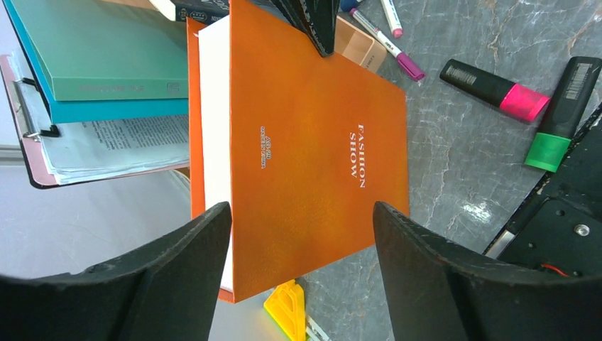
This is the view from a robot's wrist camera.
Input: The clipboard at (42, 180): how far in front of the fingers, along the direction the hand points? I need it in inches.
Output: 3.9
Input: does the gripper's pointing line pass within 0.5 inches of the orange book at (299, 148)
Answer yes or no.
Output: no
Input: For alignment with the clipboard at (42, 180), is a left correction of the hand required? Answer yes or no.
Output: yes
